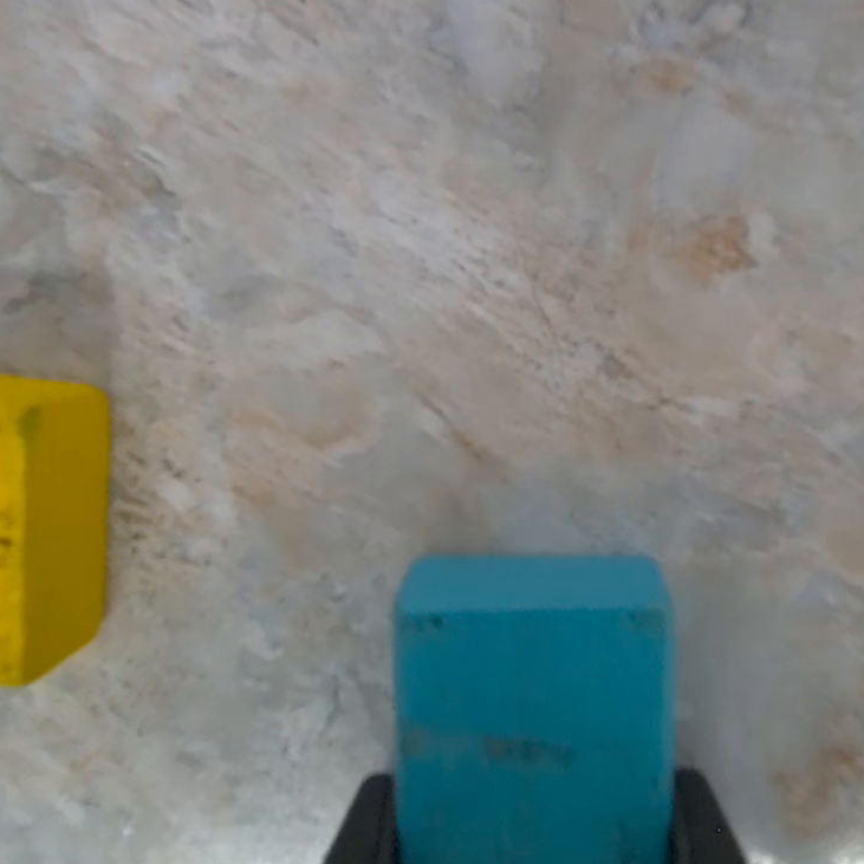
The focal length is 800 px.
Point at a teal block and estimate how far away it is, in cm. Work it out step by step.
Position in the image: (532, 643)
Opposite edges: (397, 815), (670, 815)
Apparent size = 670 - 397 = 273 px
Real size ≈ 2.8 cm
Depth = focal length × real size / apparent size = 800 × 2.8 / 273 = 8.2 cm
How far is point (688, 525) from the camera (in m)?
0.095
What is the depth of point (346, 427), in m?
0.096
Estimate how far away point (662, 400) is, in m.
0.093
